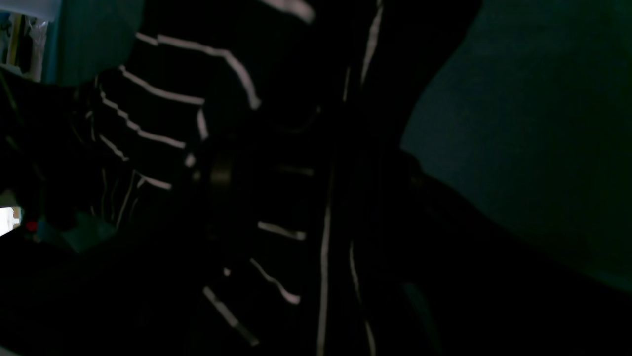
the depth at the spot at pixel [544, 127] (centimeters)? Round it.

about 8 centimeters

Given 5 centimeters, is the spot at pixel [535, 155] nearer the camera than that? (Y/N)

N

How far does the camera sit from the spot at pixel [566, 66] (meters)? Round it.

about 0.08 meters

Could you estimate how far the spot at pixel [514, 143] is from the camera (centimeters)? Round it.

about 9 centimeters

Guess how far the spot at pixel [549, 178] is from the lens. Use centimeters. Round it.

about 8 centimeters

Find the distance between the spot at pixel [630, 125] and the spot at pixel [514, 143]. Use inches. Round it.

about 1 inch

